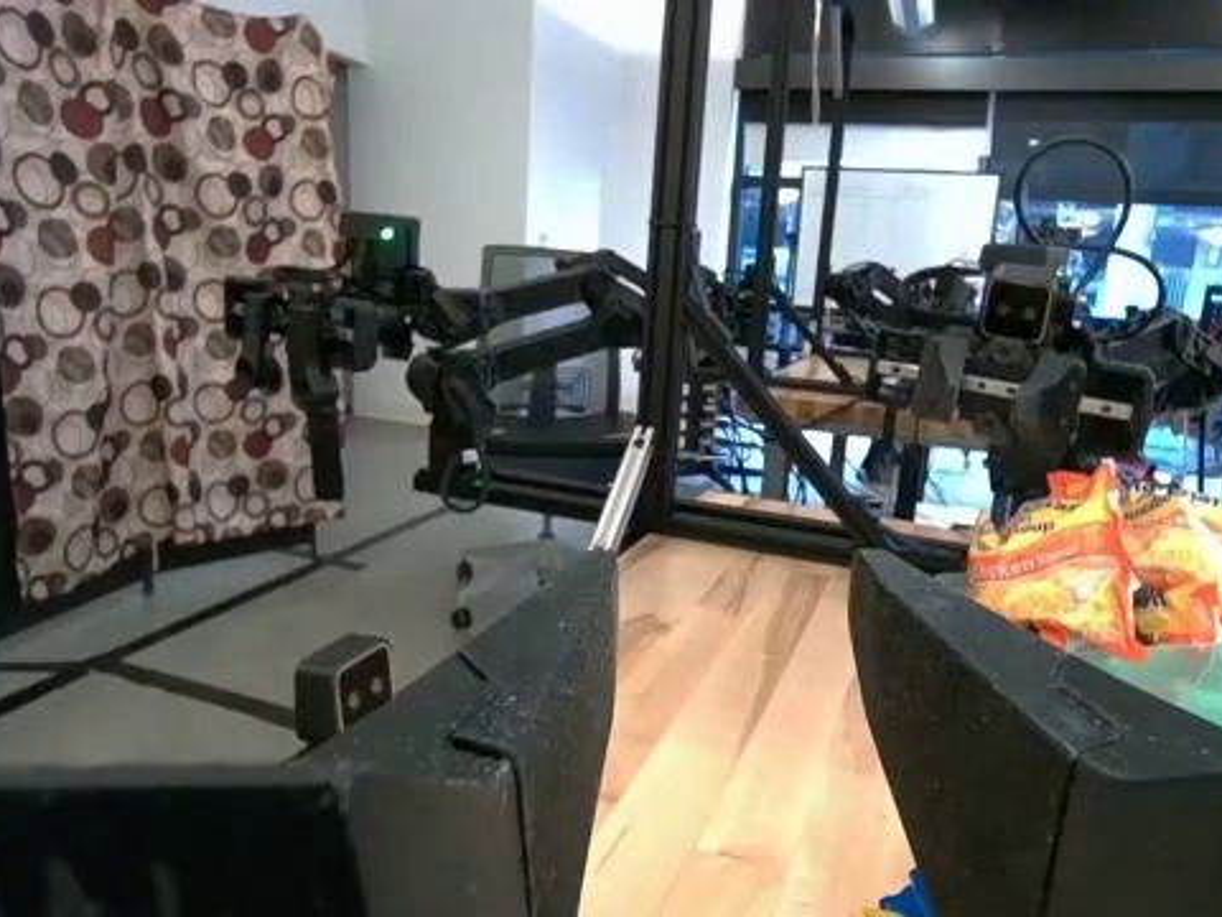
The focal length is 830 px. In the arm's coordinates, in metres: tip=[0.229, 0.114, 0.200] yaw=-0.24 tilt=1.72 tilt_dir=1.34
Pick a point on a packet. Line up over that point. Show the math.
Packet: at (1050, 569)
Where the gripper would land: below the image
Offset right in the image ~ 0.217 m
Offset up in the image ~ 0.357 m
Image right, in the arm's axes = (cos(yaw), sin(yaw)) = (cos(-0.24), sin(-0.24)) = (0.971, -0.238)
Image up, in the arm's axes = (-sin(yaw), cos(yaw)) = (0.238, 0.971)
Move = offset right * image right + offset up * image up = 0.217 * (0.971, -0.238) + 0.357 * (0.238, 0.971) = (0.296, 0.295) m
Target = tip + move = (0.229, 0.114) + (0.296, 0.295) = (0.525, 0.409) m
Length of the move = sqrt(0.296**2 + 0.295**2) = 0.418 m
Lined up before the move (within 0.02 m)? 0.418 >= 0.02, so no
